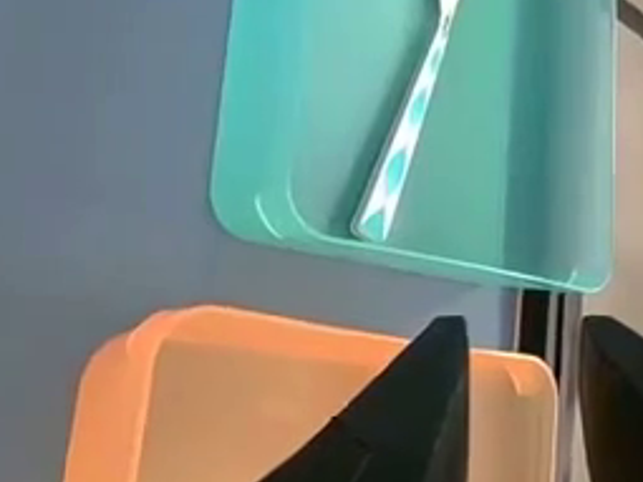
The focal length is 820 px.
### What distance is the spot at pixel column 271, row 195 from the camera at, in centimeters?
29.2 cm

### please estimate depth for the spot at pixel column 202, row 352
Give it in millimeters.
325 mm

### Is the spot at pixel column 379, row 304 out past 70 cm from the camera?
no

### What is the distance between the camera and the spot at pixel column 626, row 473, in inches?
3.3 in

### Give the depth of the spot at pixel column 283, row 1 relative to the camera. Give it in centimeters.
35.6 cm

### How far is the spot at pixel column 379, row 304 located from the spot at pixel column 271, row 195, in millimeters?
105 mm

